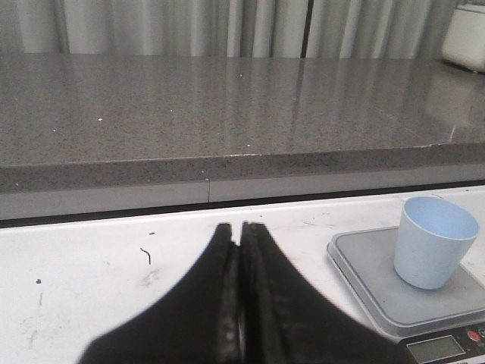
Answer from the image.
- the cup span (centimeters): 10.1
- measured distance the cup near 433,252 to the scale near 438,322 (centimeters): 7.4
